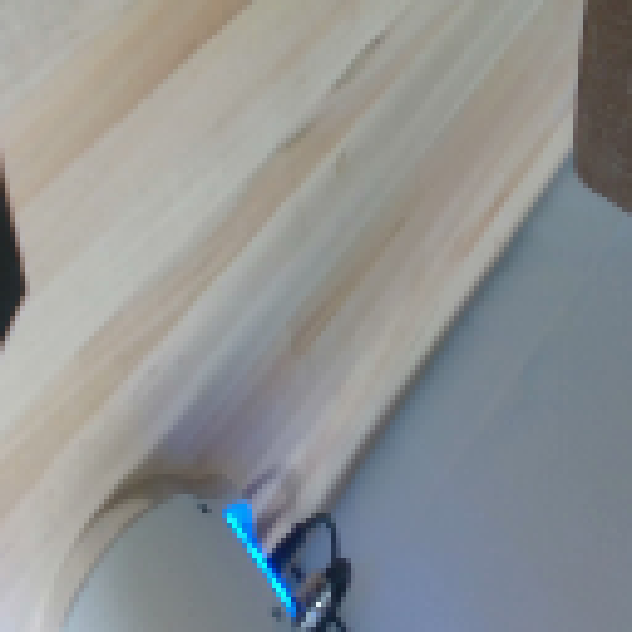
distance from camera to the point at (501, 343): 650 millimetres
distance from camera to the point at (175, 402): 418 millimetres
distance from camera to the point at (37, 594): 382 millimetres
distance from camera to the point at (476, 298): 681 millimetres
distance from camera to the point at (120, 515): 398 millimetres
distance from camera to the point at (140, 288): 373 millimetres
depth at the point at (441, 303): 641 millimetres
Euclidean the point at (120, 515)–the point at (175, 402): 64 millimetres
